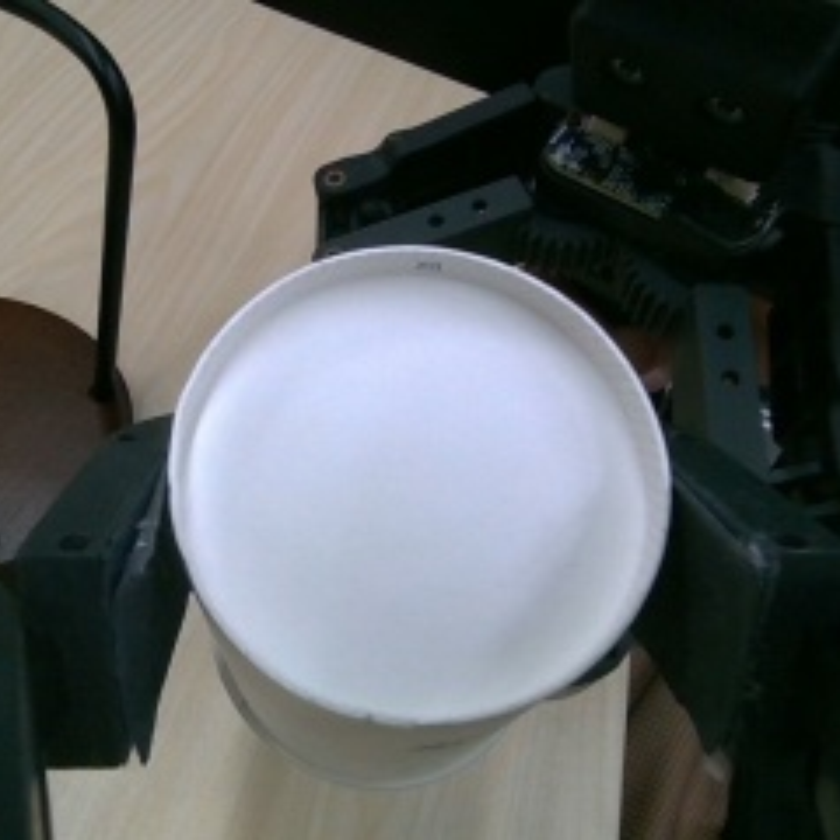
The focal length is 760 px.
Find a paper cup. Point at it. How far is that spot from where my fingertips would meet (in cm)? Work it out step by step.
Where the fingertips would meet: pixel (391, 471), depth ~ 11.4 cm
Paper cup: pixel (421, 477), depth ~ 8.2 cm
Ahead = object depth - fingertip depth = 8.2 - 11.4 = -3.2 cm
Right of the fingertips ~ 0.1 cm
Down from the fingertips ~ -0.1 cm
Straight-line distance = sqrt(ahead**2 + right**2 + down**2) = sqrt((-3.2)**2 + 0.1**2 + (-0.1)**2) = 3.2 cm
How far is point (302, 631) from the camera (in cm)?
7.5
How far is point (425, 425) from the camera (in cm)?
8.4
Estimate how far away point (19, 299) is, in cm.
28.6
